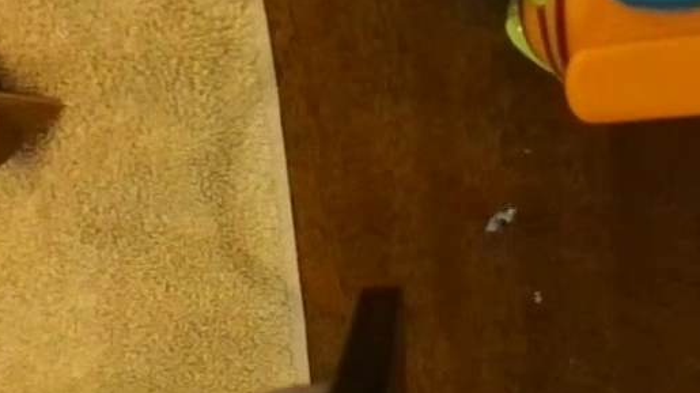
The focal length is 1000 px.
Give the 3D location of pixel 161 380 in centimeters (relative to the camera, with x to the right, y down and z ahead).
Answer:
(-6.2, 6.1, 34.5)

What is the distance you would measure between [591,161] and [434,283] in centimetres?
6.4

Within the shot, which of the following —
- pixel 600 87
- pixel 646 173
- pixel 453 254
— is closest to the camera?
pixel 600 87

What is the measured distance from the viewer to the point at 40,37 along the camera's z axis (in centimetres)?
28.6

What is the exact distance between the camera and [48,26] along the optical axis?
0.930ft

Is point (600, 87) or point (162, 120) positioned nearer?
point (600, 87)

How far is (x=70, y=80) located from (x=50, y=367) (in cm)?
10.8

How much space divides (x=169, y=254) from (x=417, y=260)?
77 millimetres

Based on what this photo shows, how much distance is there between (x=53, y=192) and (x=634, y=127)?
172 millimetres

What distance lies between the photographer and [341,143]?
29.0cm

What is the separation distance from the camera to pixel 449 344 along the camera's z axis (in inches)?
12.59

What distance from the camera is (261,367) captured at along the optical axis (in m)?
0.34

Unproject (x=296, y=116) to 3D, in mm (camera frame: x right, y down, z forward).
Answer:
(-14, -23, 288)

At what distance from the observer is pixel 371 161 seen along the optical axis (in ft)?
0.96

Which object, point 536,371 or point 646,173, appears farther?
point 536,371

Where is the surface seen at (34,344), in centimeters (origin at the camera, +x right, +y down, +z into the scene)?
(-10.1, 4.8, 34.3)

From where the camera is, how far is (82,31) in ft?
0.93

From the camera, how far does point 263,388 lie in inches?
13.38

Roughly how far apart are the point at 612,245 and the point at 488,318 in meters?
0.05

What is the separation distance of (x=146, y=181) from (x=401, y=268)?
0.08 metres

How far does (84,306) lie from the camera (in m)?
0.33

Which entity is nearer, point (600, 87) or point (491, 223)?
point (600, 87)

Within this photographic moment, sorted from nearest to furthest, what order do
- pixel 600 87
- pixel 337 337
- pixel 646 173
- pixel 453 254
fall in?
pixel 600 87 < pixel 646 173 < pixel 453 254 < pixel 337 337
